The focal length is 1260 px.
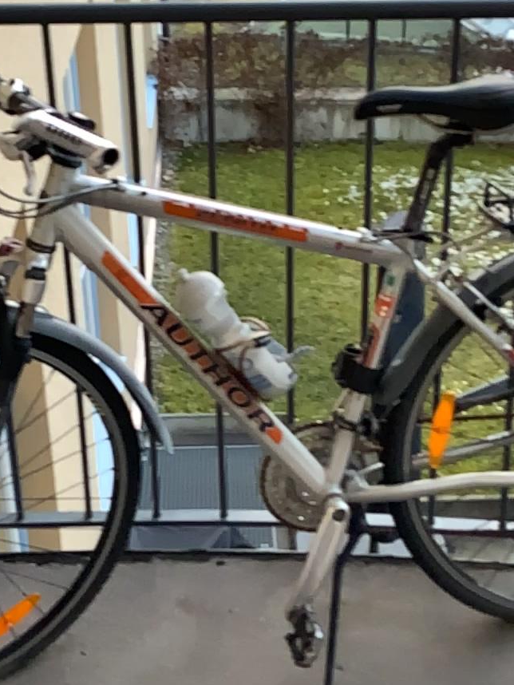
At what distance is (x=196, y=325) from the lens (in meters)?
1.91

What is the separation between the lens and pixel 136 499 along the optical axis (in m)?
2.33

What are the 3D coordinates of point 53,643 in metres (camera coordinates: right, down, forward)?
(-0.34, 0.50, 2.13)

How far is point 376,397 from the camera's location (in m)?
2.01

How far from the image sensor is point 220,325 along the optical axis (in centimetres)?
193

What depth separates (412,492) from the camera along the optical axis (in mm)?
2142

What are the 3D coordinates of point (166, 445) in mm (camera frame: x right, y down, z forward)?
(-172, 195, 2425)

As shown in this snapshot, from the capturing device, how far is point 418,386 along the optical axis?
202 cm

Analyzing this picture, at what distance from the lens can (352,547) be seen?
229 centimetres

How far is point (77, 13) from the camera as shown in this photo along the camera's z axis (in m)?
1.82

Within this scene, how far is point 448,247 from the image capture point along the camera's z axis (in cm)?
193
